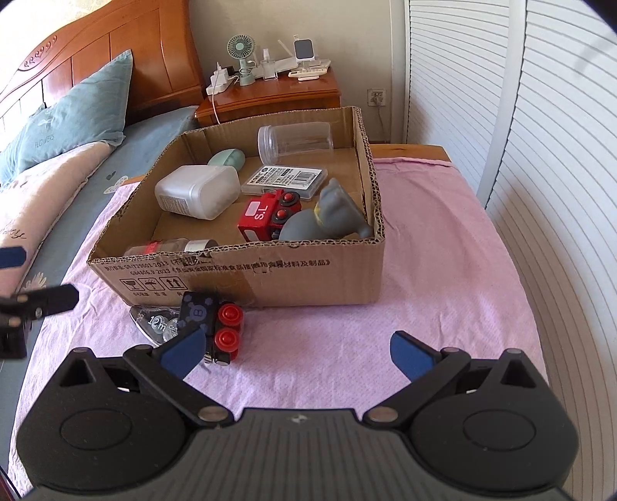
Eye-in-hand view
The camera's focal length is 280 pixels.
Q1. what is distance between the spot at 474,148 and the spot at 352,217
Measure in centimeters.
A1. 65.6

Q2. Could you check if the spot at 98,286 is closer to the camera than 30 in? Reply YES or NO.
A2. YES

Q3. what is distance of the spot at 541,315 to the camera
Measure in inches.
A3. 14.3

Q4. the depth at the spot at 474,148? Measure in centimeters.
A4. 60.8

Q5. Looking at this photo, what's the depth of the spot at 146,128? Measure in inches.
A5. 33.9

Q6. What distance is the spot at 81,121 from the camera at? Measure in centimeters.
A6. 71.6

